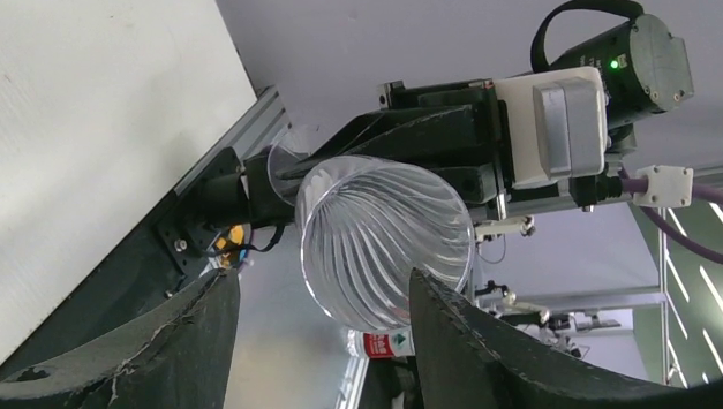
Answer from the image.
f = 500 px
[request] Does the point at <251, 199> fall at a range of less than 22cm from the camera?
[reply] No.
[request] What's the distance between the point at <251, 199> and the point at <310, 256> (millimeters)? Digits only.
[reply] 374
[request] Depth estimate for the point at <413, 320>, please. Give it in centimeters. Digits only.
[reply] 14.2
